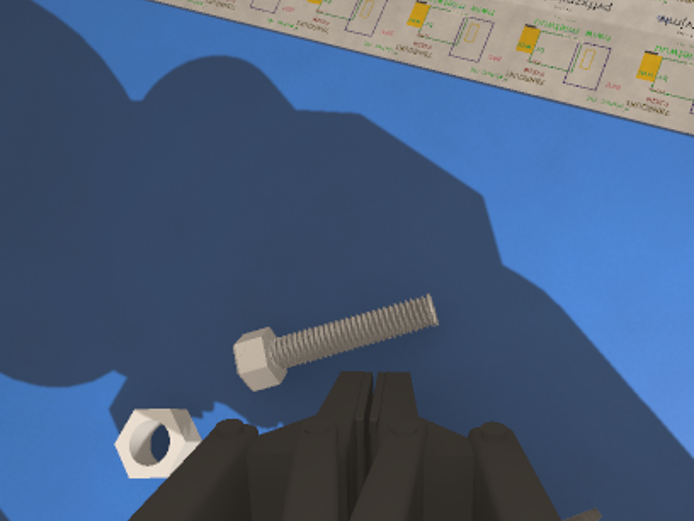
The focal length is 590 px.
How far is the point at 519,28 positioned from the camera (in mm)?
956

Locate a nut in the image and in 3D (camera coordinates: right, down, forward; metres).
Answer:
(142,438), at (-0.050, 0.044, 0.148)

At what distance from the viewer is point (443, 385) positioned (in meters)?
0.135

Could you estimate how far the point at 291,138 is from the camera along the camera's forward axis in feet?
0.545

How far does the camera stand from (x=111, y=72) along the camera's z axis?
0.189 m

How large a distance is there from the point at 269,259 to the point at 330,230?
0.018m

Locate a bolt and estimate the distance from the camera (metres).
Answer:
[276,354], 0.139 metres

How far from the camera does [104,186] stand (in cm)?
17.8

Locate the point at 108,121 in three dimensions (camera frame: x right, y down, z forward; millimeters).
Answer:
(-70, -40, 184)

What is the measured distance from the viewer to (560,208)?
0.461 feet

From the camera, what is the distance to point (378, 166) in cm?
15.7

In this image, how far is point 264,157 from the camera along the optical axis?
0.547ft

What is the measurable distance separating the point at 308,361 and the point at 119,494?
0.191 feet

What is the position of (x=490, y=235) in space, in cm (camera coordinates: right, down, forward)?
(3.6, -0.6, 14.3)
